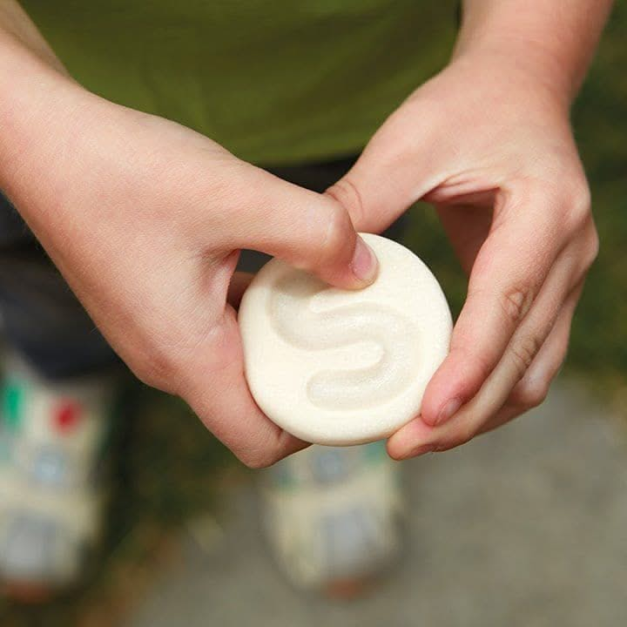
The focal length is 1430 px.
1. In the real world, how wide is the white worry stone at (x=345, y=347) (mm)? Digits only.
62
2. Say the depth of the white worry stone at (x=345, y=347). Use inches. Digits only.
16.6
